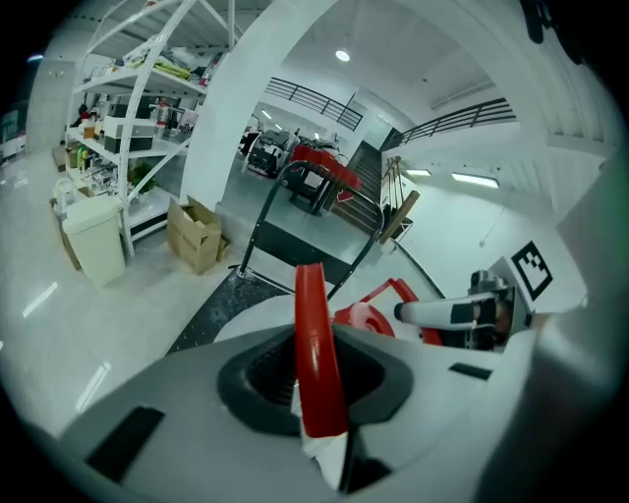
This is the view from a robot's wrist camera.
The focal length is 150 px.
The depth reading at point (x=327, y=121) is 15.7 feet.
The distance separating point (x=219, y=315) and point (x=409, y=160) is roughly 18.8 feet.
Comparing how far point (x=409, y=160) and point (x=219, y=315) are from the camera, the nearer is point (x=219, y=315).
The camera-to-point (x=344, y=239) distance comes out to 6.3 feet.
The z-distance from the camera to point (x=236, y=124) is 2.3 feet.
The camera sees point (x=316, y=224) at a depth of 6.1 feet.
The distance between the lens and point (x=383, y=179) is 13.4 feet.
